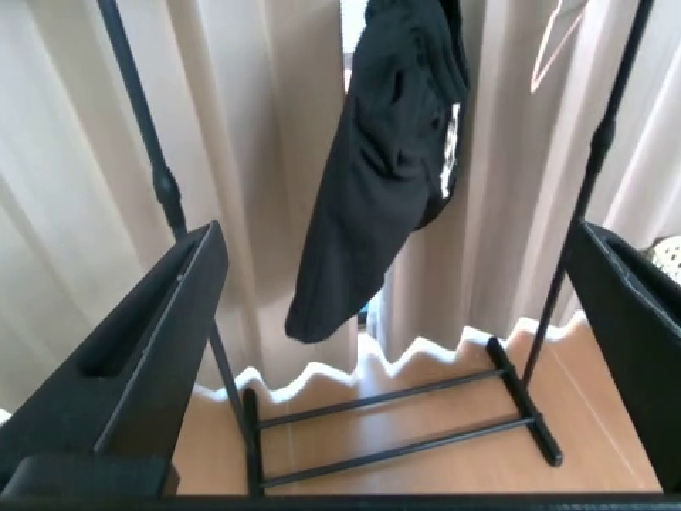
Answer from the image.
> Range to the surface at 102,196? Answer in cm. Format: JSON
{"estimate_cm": 95.7}
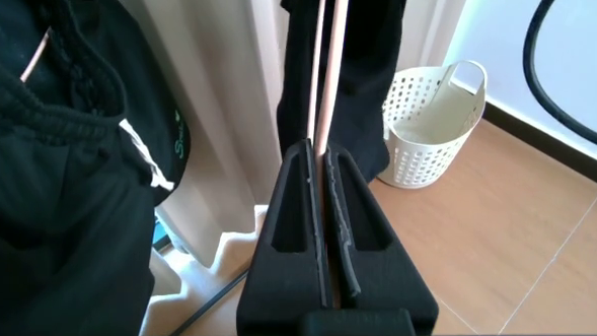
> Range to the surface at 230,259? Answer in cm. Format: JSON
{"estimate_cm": 122.2}
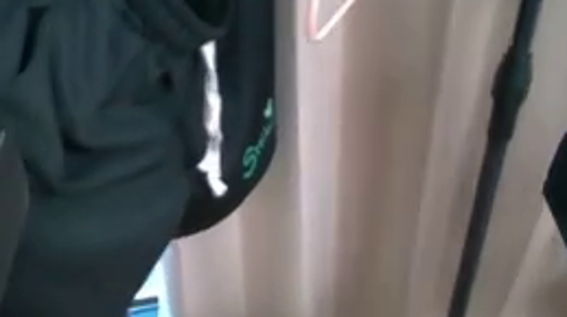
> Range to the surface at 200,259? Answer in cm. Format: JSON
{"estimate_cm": 101.2}
